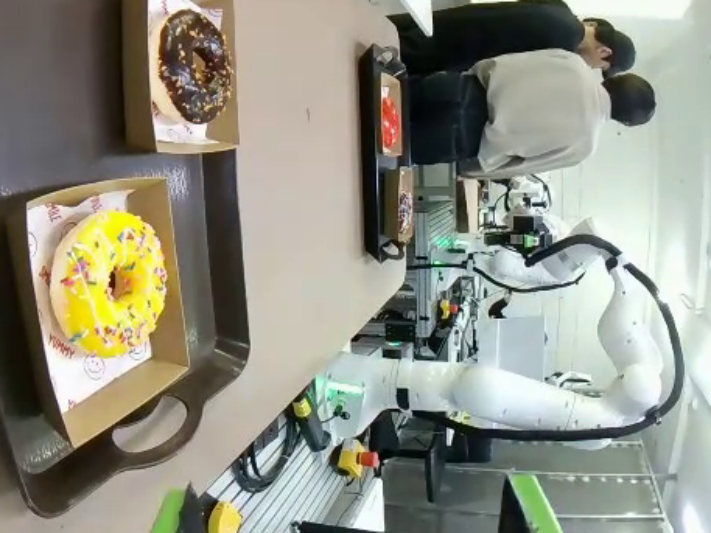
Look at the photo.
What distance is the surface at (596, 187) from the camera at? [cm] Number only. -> 446.4
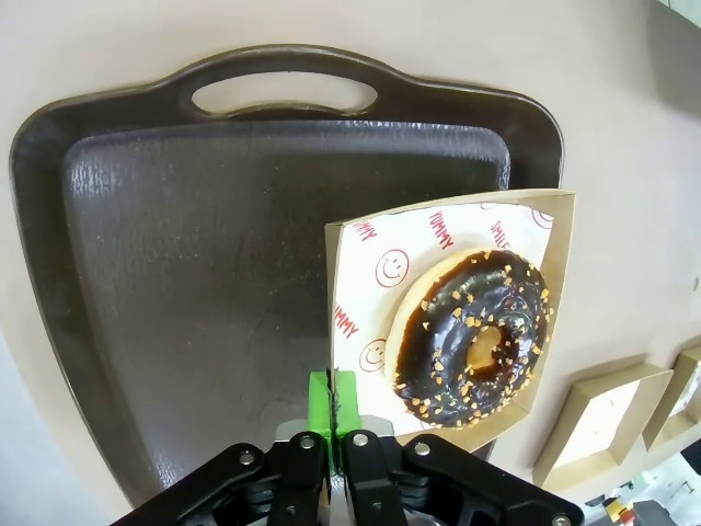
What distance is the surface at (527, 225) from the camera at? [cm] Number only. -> 17.2
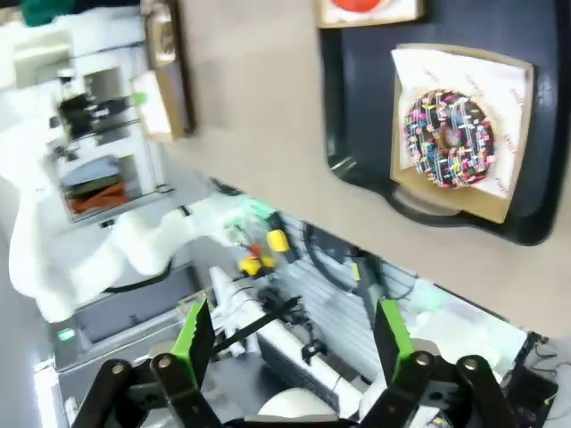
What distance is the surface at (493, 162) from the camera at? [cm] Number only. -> 26.5
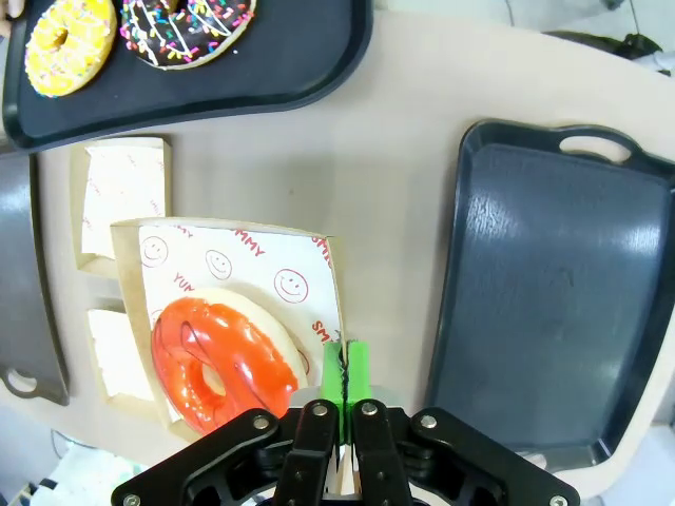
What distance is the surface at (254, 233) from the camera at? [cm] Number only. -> 16.0
